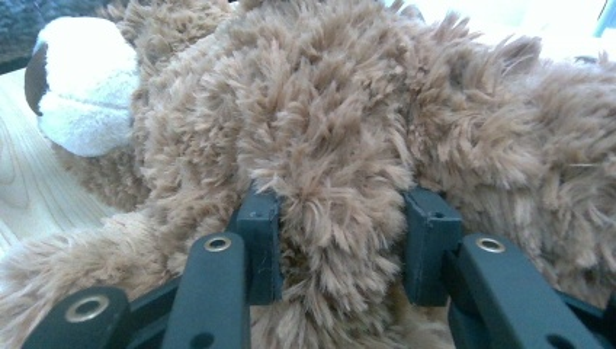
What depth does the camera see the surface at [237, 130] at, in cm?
The depth is 9.0 cm.

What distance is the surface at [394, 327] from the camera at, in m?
0.081 m from the camera.

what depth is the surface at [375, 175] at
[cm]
I'd estimate 8.0 cm.

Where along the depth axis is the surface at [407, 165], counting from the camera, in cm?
The camera is 8.0 cm from the surface at [407, 165].

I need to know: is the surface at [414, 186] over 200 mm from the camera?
No.

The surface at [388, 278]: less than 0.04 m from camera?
No.

